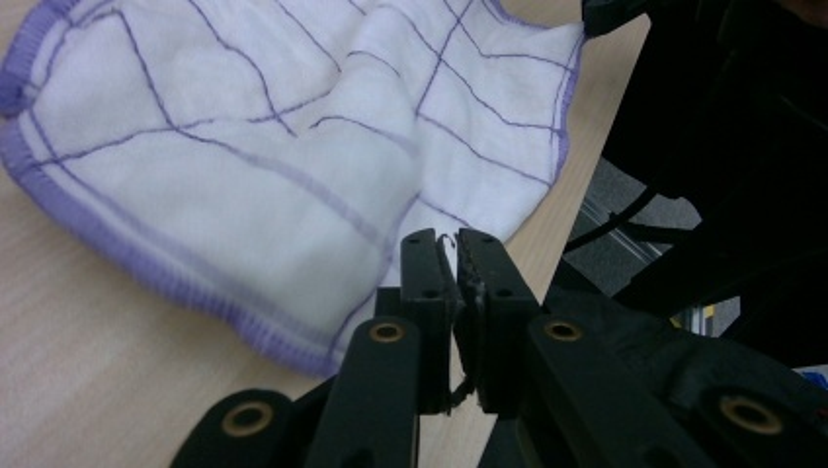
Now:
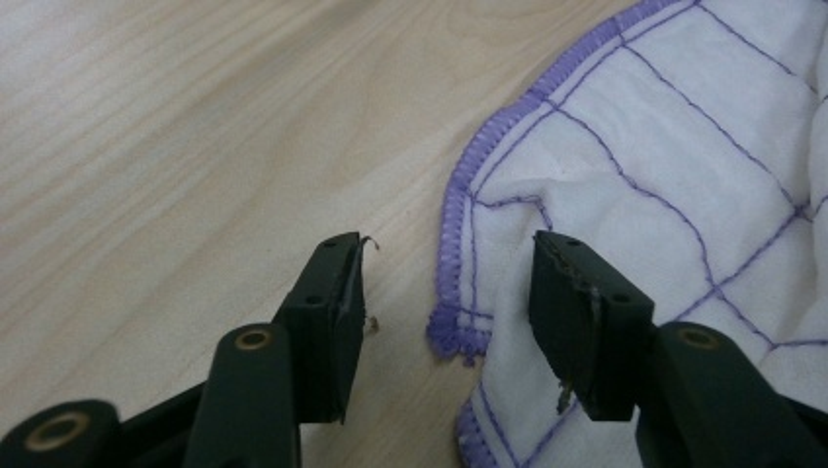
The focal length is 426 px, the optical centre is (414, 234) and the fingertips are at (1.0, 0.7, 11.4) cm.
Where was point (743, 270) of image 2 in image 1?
[298, 107]
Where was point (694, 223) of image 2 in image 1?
[259, 67]
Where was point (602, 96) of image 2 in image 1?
out of view
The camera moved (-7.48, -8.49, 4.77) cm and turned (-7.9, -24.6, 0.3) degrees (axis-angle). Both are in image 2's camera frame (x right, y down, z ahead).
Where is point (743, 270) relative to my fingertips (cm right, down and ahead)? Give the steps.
In image 1: (298, 107)
Lens distortion: small
Without the rotation = (298, 107) rotated by (7.9, 24.6, -0.3) degrees = (483, 43)
Parallax in x = 483 − 743 = -260 px
Pixels from centre = 483 − 414 = 69 px
Depth = (focal length × move right − pixels from centre × move ahead) / parallax = (426 × (-7.48) − 69 × 4.77) / (-260) = (-3186.48 − 329.13) / (-260) = -3515.61 / (-260) = 13.5 cm
Right of the camera ≈ 10.6 cm
Down from the camera ≈ 1.1 cm
From the fingertips = (right, down, depth) − fingertips = (10.6, 1.1, 13.5) − (1.0, 0.7, 11.4) = (9.6, 0.4, 2.1) cm
Between the fingers? no
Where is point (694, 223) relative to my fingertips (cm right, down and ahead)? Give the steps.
In image 1: (259, 67)
Lens distortion: small
Without the rotation = (259, 67) rotated by (7.9, 24.6, -0.3) degrees = (444, 7)
Parallax in x = 444 − 694 = -250 px
Pixels from centre = 444 − 414 = 30 px
Depth = (focal length × move right − pixels from centre × move ahead) / parallax = (426 × (-7.48) − 30 × 4.77) / (-250) = (-3186.48 − 143.1) / (-250) = -3329.58 / (-250) = 13.3 cm
Right of the camera = (x − centre x) × depth / focal length = (694 − 414) × 13.3 / 426 = 8.7 cm
Down from the camera = (y − centre y) × depth / focal length = (223 − 234) × 13.3 / 426 = -0.3 cm
From the fingertips = (right, down, depth) − fingertips = (8.7, -0.3, 13.3) − (1.0, 0.7, 11.4) = (7.7, -1.0, 1.9) cm
Between the fingers? no
